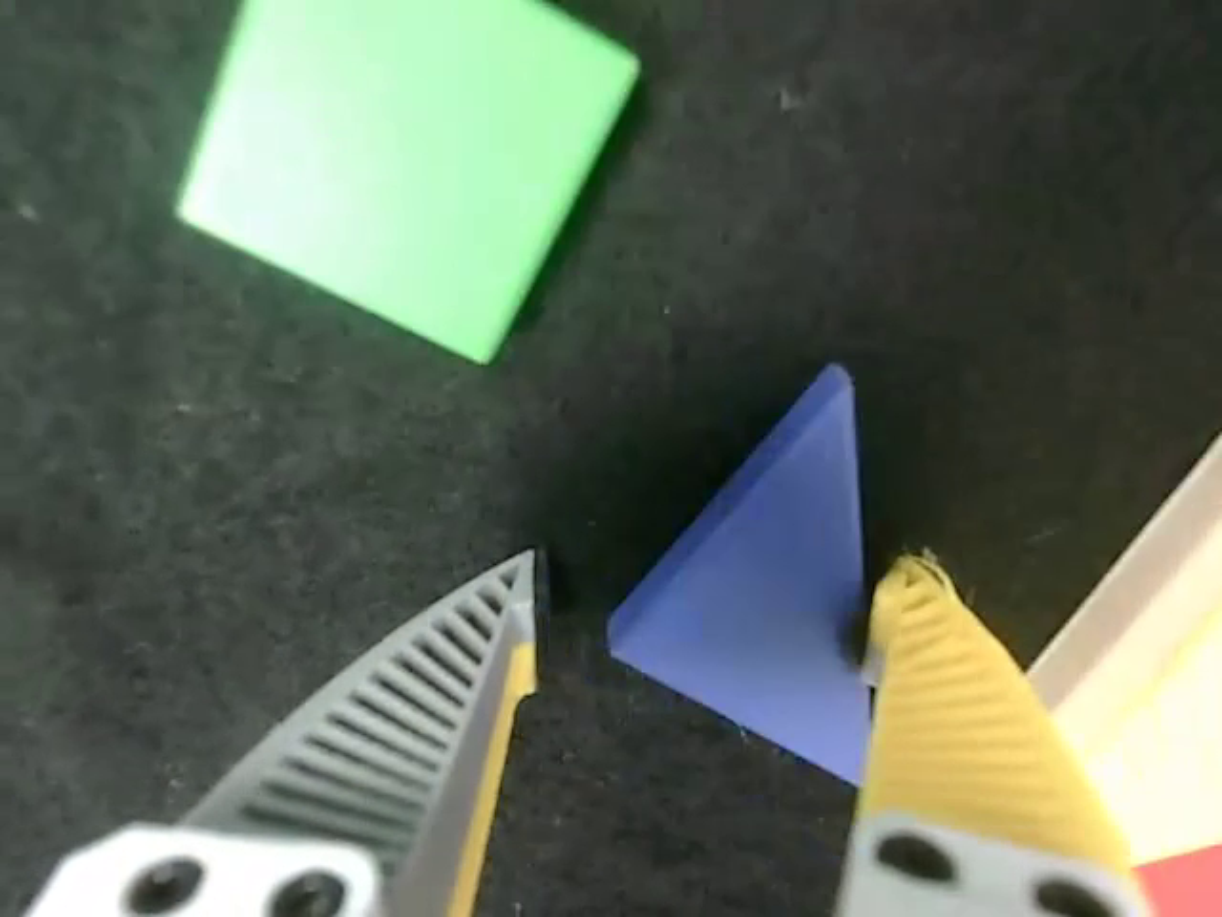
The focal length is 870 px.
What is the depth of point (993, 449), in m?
0.107
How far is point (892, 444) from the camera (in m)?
0.107
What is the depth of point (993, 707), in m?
0.092
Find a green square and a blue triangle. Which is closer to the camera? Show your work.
Green square: pixel (396, 151), depth ≈ 8.3 cm
Blue triangle: pixel (739, 616), depth ≈ 11.0 cm
Comparison: 8.3 < 11.0
Closer to the camera: green square
